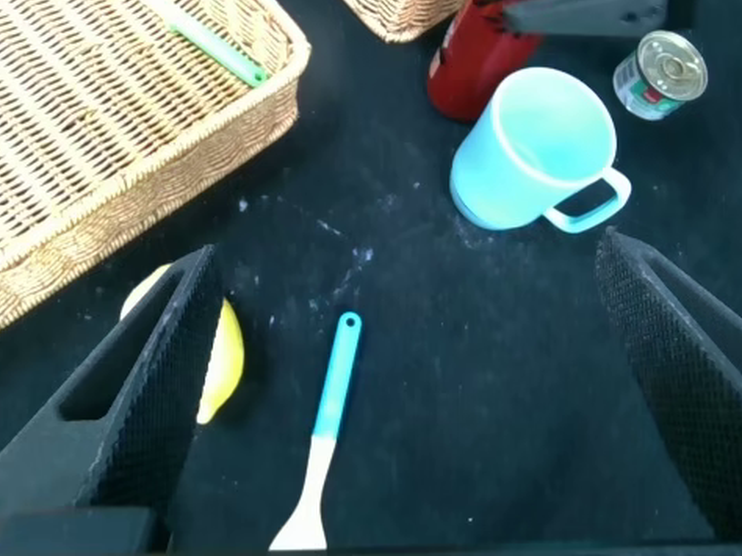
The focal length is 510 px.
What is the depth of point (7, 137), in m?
0.312
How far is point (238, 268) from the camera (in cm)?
32.9
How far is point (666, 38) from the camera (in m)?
0.418
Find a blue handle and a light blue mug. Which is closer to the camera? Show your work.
Blue handle: pixel (348, 331), depth ≈ 31.5 cm
Light blue mug: pixel (539, 148), depth ≈ 34.7 cm
Comparison: 31.5 < 34.7
Closer: blue handle
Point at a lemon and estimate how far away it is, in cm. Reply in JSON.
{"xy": [226, 365], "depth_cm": 26.6}
